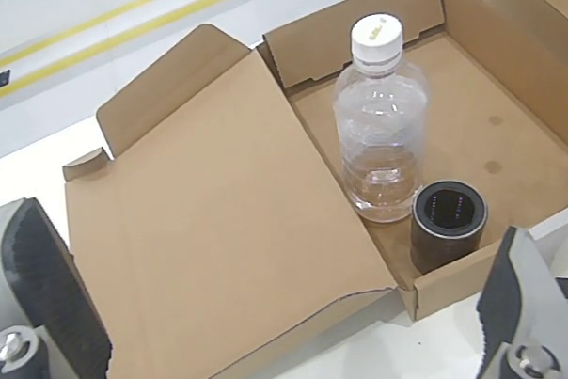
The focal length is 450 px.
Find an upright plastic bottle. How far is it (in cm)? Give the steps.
Position in the image: (380, 133)
Edges: (335, 118), (426, 118)
Apparent size = 426 − 335 = 91 px
Real size ≈ 6.2 cm
Distance from the camera = focal length × real size / apparent size = 450 × 6.2 / 91 = 30.7 cm
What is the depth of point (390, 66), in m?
0.277
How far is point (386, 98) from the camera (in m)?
0.293
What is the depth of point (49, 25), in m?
2.240
